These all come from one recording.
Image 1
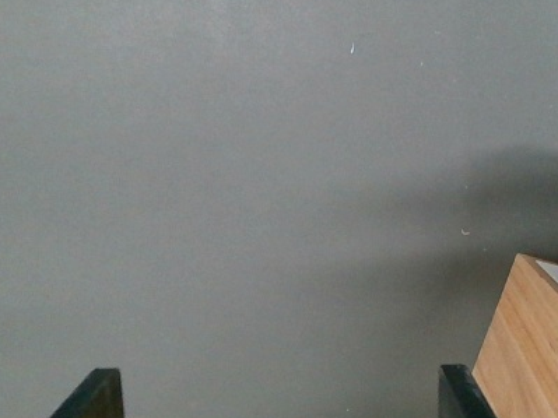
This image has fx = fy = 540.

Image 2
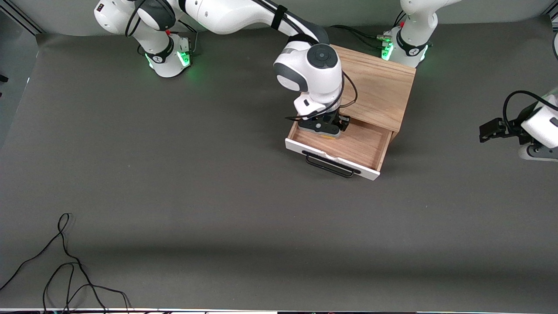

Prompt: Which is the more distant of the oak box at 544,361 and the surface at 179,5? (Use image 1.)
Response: surface at 179,5

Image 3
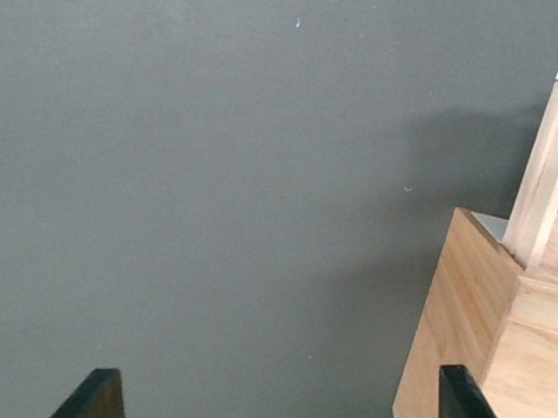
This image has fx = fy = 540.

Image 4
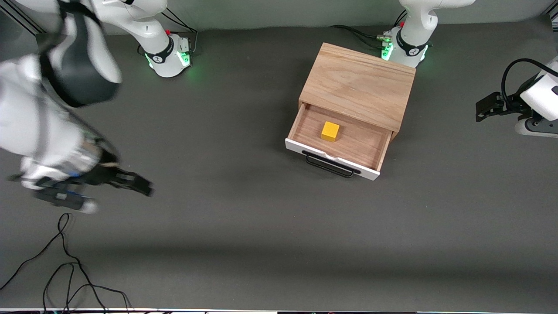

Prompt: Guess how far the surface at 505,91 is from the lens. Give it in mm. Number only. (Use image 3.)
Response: 535

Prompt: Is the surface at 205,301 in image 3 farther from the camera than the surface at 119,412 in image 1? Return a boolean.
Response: true

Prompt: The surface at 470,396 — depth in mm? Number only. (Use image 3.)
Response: 129

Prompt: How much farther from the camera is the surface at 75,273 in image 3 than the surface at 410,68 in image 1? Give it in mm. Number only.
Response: 150

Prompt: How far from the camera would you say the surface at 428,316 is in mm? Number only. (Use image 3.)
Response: 575

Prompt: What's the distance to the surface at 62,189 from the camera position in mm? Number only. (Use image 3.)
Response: 609

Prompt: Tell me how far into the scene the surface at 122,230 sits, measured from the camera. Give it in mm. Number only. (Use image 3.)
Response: 615

